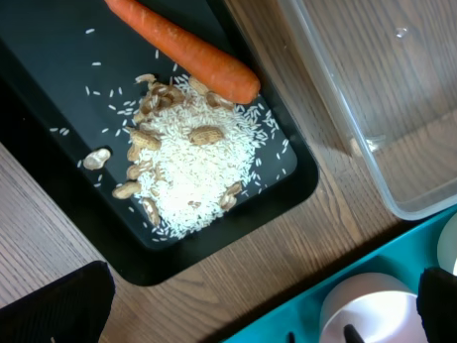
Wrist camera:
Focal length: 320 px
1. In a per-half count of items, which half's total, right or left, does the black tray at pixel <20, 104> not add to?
right
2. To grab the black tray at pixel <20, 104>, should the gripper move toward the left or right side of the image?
left
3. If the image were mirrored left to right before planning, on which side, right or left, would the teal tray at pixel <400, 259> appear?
left
